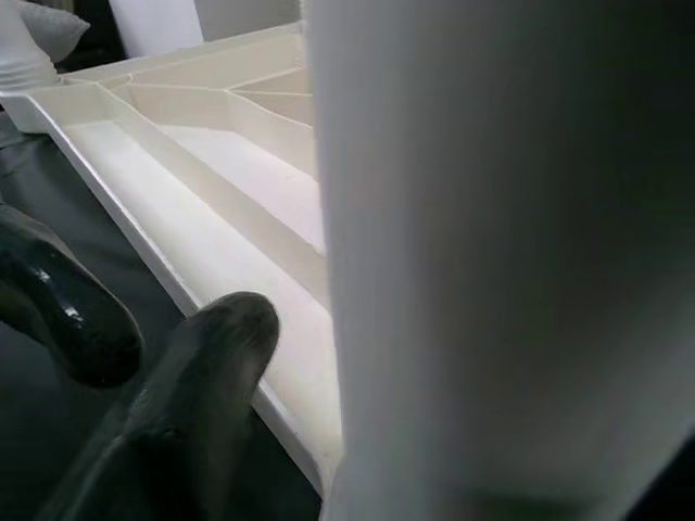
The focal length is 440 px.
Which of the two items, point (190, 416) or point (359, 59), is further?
point (359, 59)

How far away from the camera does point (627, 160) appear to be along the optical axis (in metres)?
0.08

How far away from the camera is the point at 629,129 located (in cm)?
7.1

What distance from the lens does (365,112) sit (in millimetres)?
95

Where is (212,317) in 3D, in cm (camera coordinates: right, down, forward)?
(-2.6, 1.2, 8.5)

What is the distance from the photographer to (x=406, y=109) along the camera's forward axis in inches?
3.05

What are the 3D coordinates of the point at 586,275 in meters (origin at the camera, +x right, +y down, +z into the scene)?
(0.051, 0.004, 0.095)

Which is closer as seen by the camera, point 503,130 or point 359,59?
point 503,130

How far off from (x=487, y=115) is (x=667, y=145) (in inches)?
1.71

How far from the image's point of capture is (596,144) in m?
0.08

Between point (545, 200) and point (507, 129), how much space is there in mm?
21

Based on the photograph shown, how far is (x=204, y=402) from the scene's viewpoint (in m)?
0.07

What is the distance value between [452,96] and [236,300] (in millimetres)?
58

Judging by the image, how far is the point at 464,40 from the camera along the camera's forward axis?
62 millimetres

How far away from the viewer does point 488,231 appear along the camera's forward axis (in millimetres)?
92

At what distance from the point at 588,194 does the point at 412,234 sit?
0.04 meters

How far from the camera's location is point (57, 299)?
0.08 meters

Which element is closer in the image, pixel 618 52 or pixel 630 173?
pixel 618 52

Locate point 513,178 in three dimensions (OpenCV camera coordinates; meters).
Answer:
(0.028, -0.013, 0.074)

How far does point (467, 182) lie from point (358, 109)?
34 mm

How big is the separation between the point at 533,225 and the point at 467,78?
3.5cm
